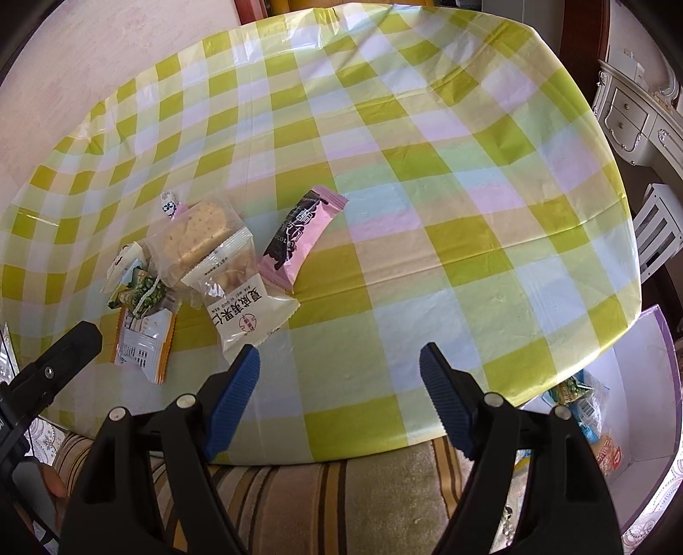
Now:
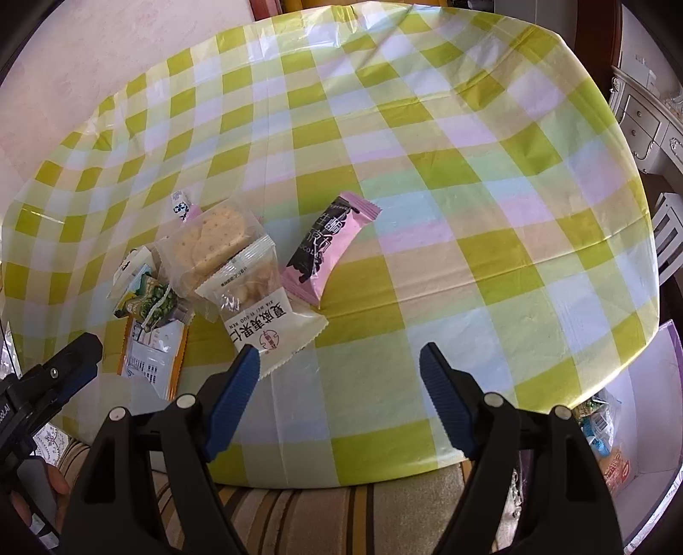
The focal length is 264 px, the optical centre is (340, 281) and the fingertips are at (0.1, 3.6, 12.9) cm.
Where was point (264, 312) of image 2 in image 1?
[242, 296]
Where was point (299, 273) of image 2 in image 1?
[274, 261]
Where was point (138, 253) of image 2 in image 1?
[129, 248]
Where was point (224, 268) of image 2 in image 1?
[207, 258]
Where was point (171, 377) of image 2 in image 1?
[160, 361]
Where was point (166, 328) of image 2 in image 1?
[155, 316]
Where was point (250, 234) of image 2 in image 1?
[231, 227]
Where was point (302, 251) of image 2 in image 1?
[277, 241]
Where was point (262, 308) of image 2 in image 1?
[240, 293]
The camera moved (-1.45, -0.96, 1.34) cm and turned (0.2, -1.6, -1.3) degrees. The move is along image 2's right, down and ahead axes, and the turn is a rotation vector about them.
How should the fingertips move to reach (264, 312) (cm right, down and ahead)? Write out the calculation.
In image 1: (242, 296)
Lens distortion: small
Without the rotation = (242, 296) rotated by (-0.2, 1.6, 1.3) degrees = (250, 295)
Shift in y = 295 - 312 = -17 px
Pixels from centre = 295 - 281 = 14 px
Depth = (focal length × move down - pixels from centre × move ahead) / shift = (264 × (-0.96) - 14 × 1.34) / (-17) = (-253.44 - 18.76) / (-17) = -272.2 / (-17) = 16.0 cm
Right of the camera ≈ -4.8 cm
Down from the camera ≈ 1.9 cm
Offset = (right, down, depth) - fingertips = (-4.8, 1.9, 16.0) - (0.1, 3.6, 12.9) = (-4.9, -1.7, 3.1) cm
If I closed now, would that point be between the fingertips? no
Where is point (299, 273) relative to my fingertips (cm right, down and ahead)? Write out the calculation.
In image 1: (274, 261)
Lens distortion: small
Without the rotation = (274, 261) rotated by (-0.2, 1.6, 1.3) degrees = (282, 261)
Shift in x = 282 - 299 = -17 px
Pixels from centre = 282 - 340 = -58 px
Depth = (focal length × move right - pixels from centre × move ahead) / shift = (264 × (-1.45) - (-58) × 1.34) / (-17) = (-382.8 - (-77.72)) / (-17) = -305.08 / (-17) = 17.9 cm
Right of the camera = (x - centre x) × depth / focal length = (299 - 340) × 17.9 / 264 = -2.8 cm
Down from the camera = (y - centre y) × depth / focal length = (273 - 281) × 17.9 / 264 = -0.5 cm
Offset = (right, down, depth) - fingertips = (-2.8, -0.5, 17.9) - (0.1, 3.6, 12.9) = (-2.9, -4.1, 5.0) cm
If I closed now, would that point be between the fingertips? no
